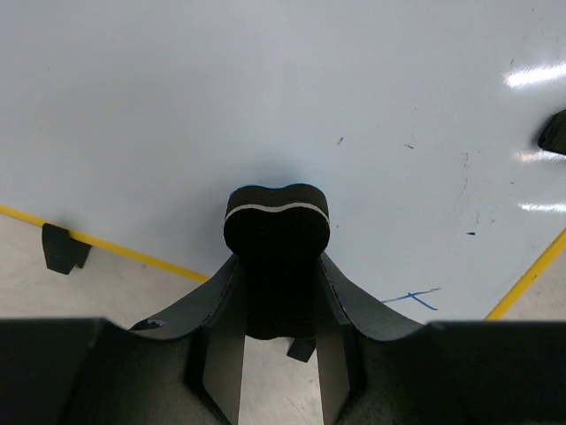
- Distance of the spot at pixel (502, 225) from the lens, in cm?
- 15.1 centimetres.
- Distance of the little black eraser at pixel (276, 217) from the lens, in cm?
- 11.9 centimetres.
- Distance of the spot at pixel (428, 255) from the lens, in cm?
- 16.4 centimetres.
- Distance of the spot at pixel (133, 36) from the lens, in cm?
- 13.6 centimetres.
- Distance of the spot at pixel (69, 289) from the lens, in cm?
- 21.0 centimetres.
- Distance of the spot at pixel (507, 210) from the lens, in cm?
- 14.7 centimetres.
